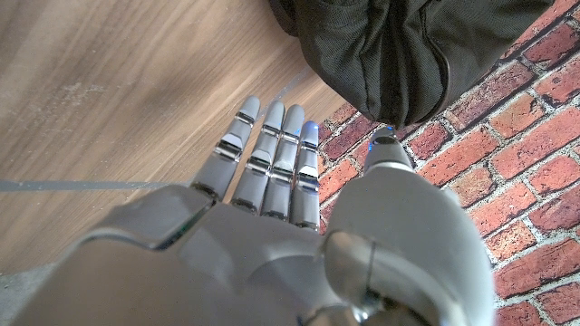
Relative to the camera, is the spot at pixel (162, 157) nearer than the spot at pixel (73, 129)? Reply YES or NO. NO
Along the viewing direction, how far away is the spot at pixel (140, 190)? ~34.5 cm
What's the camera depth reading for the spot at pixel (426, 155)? ~52.0 cm
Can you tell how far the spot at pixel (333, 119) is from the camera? ~60.1 cm
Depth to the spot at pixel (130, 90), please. ~20.4 cm
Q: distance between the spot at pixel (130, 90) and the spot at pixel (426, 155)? ~60.0 cm
